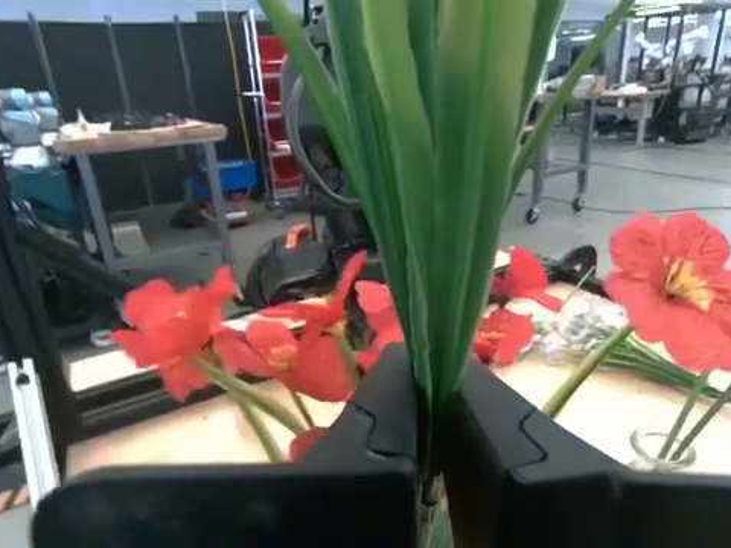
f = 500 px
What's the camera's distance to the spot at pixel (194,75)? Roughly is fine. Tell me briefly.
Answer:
408 cm from the camera.
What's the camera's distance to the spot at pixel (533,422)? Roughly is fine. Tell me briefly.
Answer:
7 cm from the camera.
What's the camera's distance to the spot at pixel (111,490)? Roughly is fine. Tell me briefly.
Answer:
3 cm from the camera.
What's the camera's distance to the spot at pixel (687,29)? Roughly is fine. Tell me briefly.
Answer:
462 cm from the camera.
